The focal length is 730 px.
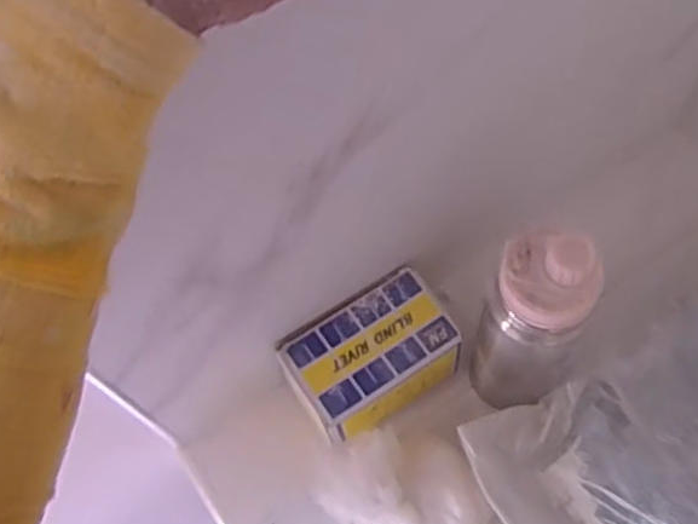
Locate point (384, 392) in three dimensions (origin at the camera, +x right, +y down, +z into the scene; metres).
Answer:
(0.030, 0.108, 0.590)

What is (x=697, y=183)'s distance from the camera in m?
0.735

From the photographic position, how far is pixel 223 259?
474 millimetres

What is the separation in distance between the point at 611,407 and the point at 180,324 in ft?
1.155

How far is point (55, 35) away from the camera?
0.720 feet

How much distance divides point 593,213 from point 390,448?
0.386 m

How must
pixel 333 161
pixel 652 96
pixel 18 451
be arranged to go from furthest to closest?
pixel 652 96 > pixel 333 161 > pixel 18 451

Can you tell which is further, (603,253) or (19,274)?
(603,253)

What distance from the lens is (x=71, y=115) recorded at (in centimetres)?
22.8

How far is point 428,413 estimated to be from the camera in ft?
2.177

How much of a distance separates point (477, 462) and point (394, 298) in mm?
154

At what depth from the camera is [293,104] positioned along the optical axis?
424mm

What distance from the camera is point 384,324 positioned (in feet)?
2.002

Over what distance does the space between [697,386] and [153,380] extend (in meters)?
0.457

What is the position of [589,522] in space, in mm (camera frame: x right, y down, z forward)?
(190, 205, 542)

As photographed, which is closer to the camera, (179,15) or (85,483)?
(179,15)

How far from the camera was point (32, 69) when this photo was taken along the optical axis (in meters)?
0.223

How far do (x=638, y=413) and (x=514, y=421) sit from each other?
0.349ft

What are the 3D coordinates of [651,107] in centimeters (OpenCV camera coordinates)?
(32.2, -16.4, 74.9)

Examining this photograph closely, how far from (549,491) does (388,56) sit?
36.3 cm

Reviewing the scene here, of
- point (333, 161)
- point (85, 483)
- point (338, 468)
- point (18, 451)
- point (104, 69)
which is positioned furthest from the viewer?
point (85, 483)

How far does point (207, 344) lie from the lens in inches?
21.69

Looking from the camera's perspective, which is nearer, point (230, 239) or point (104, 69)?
point (104, 69)
